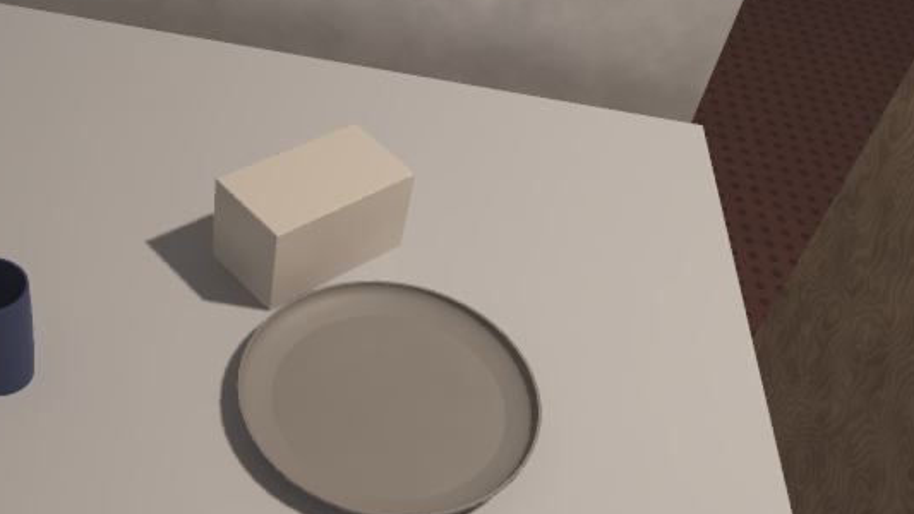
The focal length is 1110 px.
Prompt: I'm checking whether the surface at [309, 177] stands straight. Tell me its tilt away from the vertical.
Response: 90°

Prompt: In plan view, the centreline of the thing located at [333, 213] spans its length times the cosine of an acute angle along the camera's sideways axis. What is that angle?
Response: 44°

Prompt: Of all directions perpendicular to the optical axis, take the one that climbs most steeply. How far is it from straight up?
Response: 42°

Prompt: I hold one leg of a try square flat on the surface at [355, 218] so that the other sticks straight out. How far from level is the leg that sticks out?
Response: 0°

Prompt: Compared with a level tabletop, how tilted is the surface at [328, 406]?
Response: 0°

